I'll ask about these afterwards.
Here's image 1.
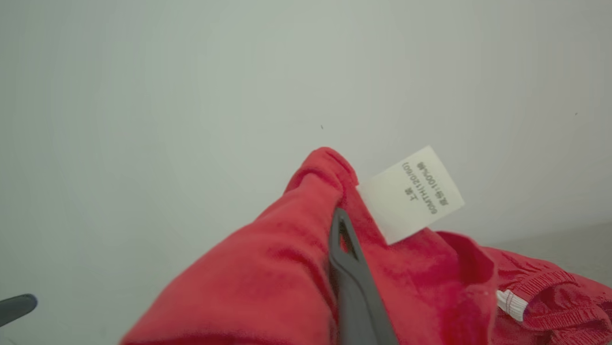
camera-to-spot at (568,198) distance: 0.586 m
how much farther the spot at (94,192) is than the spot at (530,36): 0.107 m
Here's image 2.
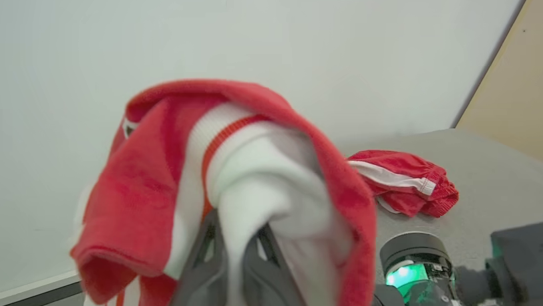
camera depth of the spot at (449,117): 1.681 m
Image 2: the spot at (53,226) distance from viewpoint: 0.533 m
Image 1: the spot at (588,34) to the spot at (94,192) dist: 1.102 m
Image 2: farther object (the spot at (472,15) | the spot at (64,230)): the spot at (472,15)
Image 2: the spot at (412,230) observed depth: 0.548 m
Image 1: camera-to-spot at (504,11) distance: 0.535 m
